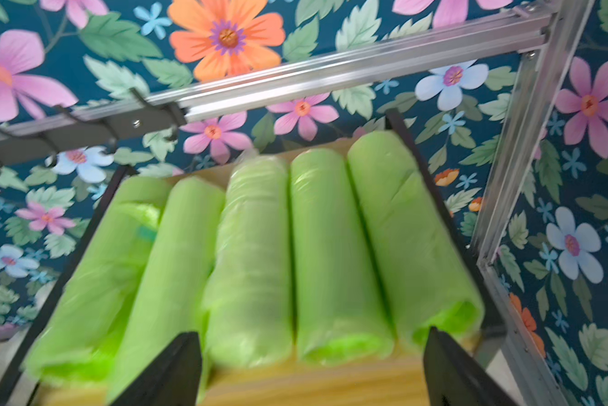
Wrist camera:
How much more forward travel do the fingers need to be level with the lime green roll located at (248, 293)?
About 0.064 m

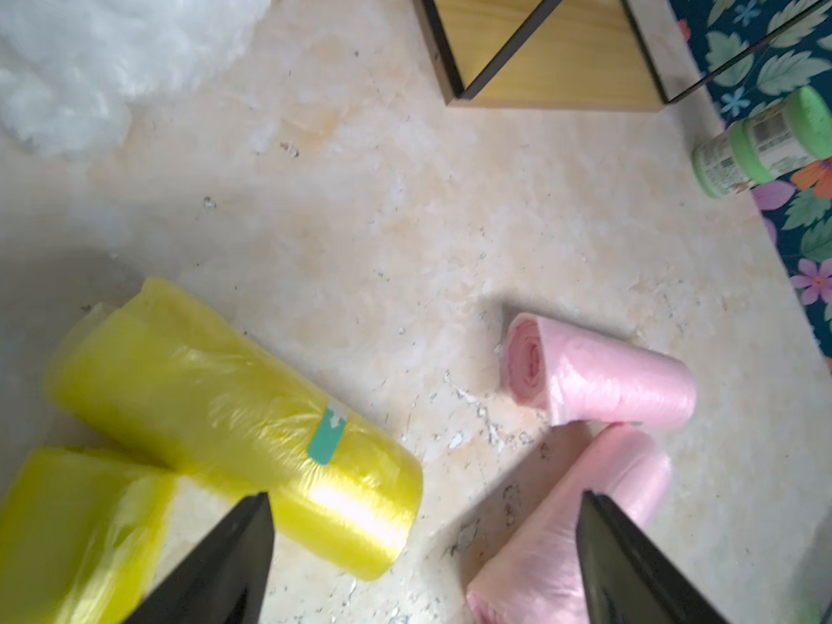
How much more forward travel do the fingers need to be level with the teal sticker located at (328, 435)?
About 0.062 m

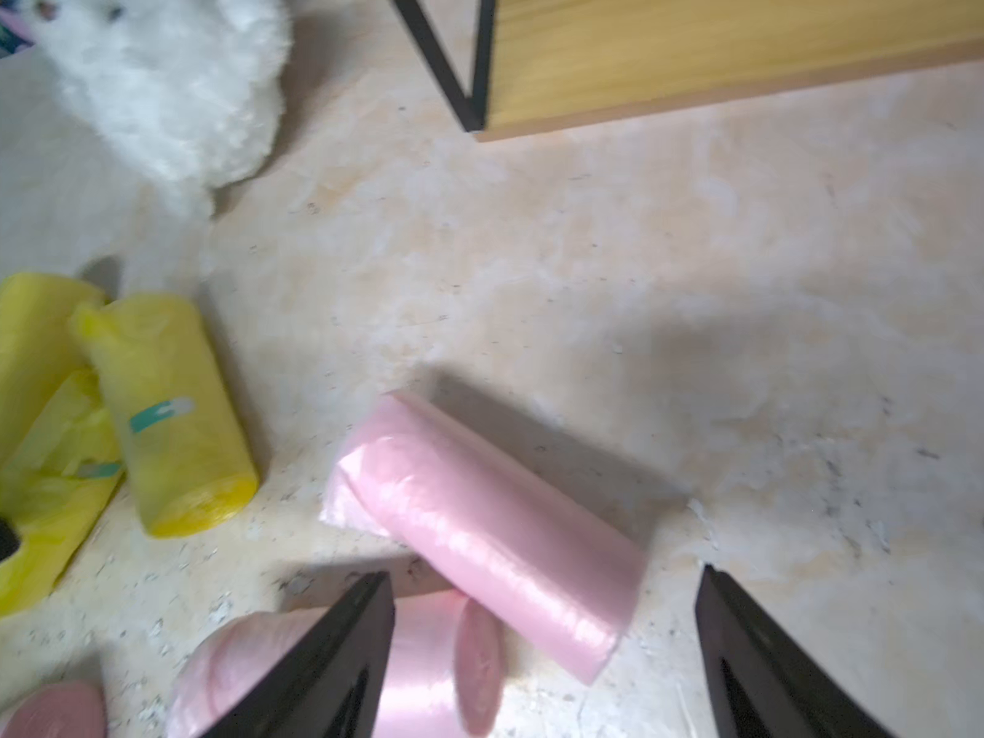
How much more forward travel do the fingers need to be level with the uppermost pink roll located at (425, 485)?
About 0.067 m

